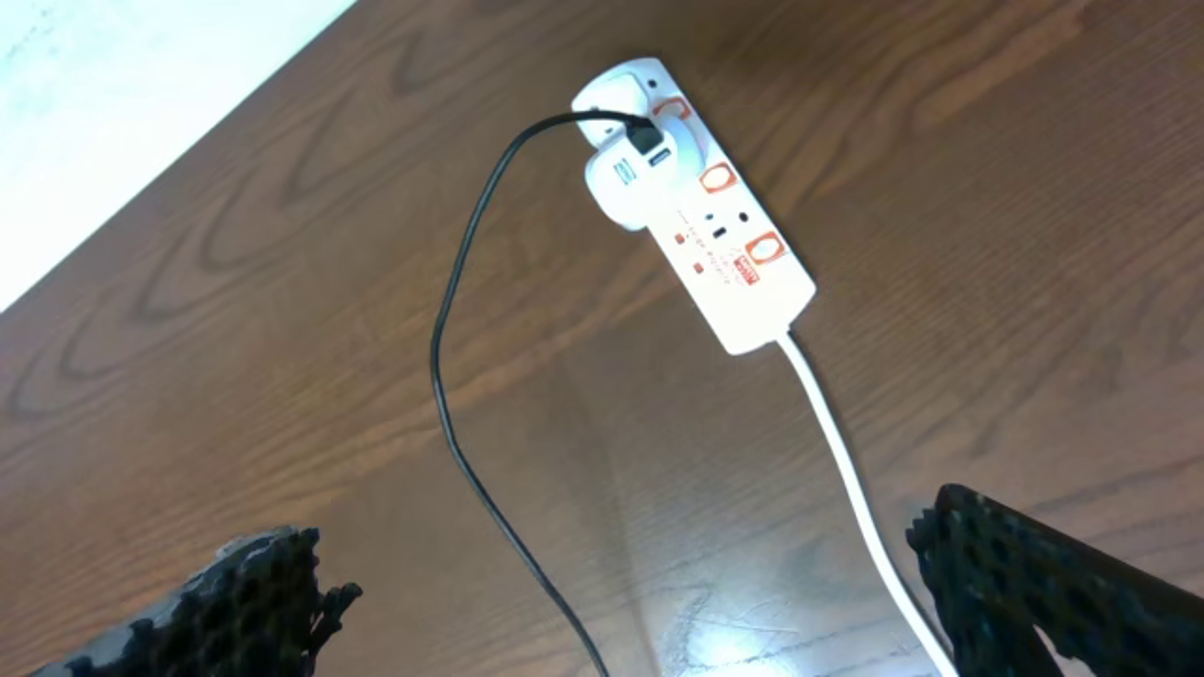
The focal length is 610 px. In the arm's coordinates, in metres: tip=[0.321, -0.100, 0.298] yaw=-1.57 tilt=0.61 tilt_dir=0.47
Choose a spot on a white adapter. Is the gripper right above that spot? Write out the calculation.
White adapter: at (666, 185)
Where the gripper would land: (745, 443)
Gap right in the picture ≈ -0.037 m
Gap up in the picture ≈ 0.153 m
Picture right, in the arm's axes = (cos(yaw), sin(yaw)) = (cos(-1.57), sin(-1.57)) = (0.001, -1.000)
Picture up, in the arm's axes = (-sin(yaw), cos(yaw)) = (1.000, 0.001)
Move = gap right * picture right + gap up * picture up = -0.037 * (0.001, -1.000) + 0.153 * (1.000, 0.001) = (0.153, 0.037) m
Goal = tip + move = (0.321, -0.100) + (0.153, 0.037) = (0.474, -0.063) m
Distance to move = sqrt(0.153^2 + 0.037^2) = 0.157 m
Lined up (within 0.02 m)? 0.157 >= 0.02, so no
